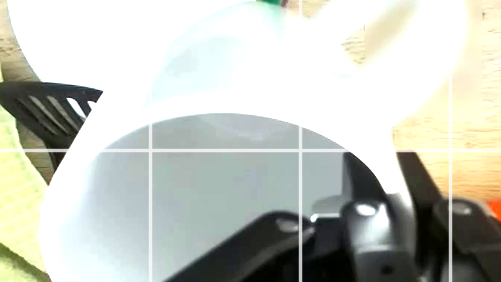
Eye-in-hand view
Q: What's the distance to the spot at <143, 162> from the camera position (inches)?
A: It's 7.8 inches away.
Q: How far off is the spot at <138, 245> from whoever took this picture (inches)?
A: Estimated at 7.3 inches.
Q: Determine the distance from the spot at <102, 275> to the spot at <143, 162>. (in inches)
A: Around 1.8 inches, point to point.
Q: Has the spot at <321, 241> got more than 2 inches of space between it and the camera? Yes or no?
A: yes
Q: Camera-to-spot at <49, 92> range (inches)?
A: 13.7 inches from the camera.
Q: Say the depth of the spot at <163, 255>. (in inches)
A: The camera is 7.5 inches from the spot at <163, 255>.
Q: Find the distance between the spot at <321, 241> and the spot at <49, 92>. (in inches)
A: Looks like 10.7 inches.
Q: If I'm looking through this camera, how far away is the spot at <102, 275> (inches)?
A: Around 6.6 inches.
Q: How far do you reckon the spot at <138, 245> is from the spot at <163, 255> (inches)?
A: It's about 0.4 inches.
